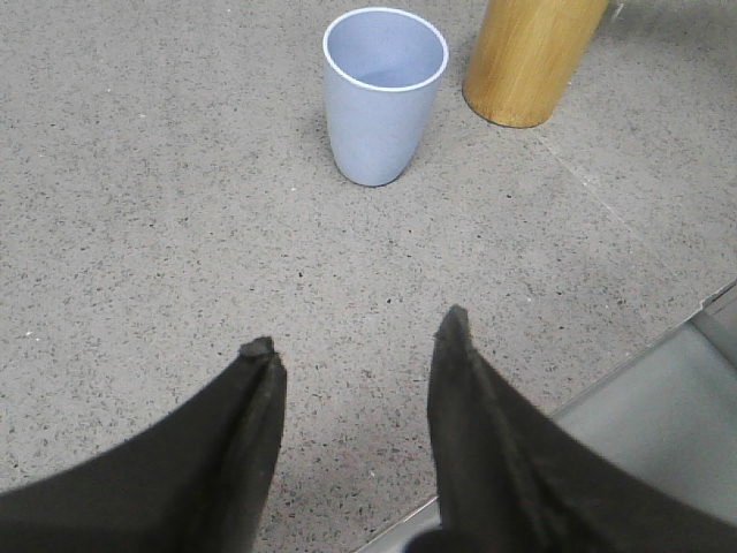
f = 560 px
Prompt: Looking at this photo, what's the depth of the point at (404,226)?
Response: approx. 40.9 centimetres

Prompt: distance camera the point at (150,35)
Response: approx. 49.6 centimetres

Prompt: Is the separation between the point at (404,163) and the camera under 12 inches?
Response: no

